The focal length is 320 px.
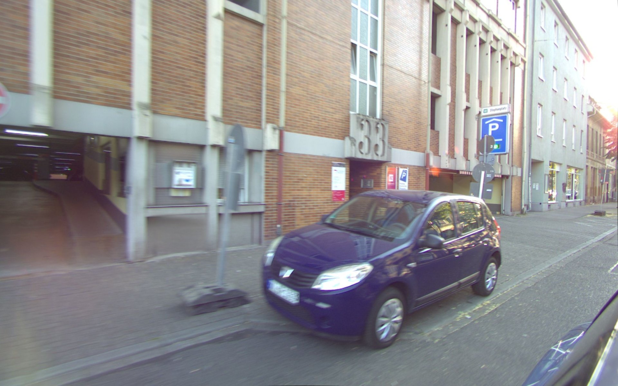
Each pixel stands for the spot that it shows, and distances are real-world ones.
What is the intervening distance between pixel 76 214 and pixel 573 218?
71.2 feet

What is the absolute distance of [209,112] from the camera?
6264mm

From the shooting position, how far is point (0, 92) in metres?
4.35

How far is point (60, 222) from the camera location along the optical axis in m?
7.57

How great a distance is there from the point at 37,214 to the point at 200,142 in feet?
17.7

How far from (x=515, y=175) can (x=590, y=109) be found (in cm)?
2006

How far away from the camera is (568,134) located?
2444 cm

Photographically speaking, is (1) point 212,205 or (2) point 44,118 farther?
(1) point 212,205

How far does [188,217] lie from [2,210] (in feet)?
19.3

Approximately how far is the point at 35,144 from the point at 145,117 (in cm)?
1957

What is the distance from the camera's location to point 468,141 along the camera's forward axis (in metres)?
14.0

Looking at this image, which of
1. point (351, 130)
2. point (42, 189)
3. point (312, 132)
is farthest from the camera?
point (42, 189)

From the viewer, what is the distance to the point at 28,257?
17.7 feet

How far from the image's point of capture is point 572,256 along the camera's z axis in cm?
778

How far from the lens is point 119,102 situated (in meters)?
5.38

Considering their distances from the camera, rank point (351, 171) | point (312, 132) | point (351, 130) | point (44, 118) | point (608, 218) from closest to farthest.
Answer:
point (44, 118) < point (312, 132) < point (351, 130) < point (351, 171) < point (608, 218)

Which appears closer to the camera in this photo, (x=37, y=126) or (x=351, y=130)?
(x=37, y=126)

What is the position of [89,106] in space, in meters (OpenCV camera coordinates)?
(-3.39, -1.26, 5.05)

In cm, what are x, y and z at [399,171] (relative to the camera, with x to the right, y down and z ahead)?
(305, -54, 1033)

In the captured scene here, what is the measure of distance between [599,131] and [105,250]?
4430 cm

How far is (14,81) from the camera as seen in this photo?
4.55 meters

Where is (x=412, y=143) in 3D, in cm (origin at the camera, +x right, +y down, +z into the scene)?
(365, -149, 1080)
